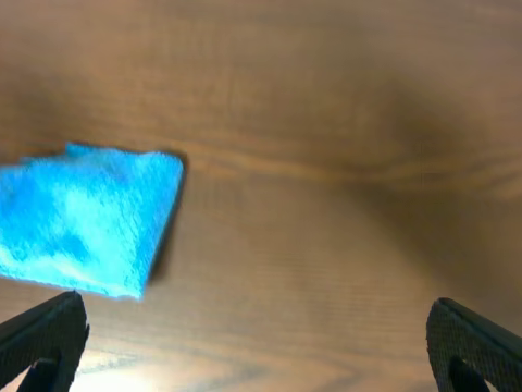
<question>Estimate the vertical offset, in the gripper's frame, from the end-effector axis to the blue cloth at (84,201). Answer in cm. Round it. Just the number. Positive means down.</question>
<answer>6</answer>
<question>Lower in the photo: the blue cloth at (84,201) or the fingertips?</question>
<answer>the fingertips</answer>
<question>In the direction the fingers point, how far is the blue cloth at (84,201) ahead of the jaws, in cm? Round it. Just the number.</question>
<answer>20</answer>
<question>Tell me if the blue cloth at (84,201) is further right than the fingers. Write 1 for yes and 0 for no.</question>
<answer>0</answer>
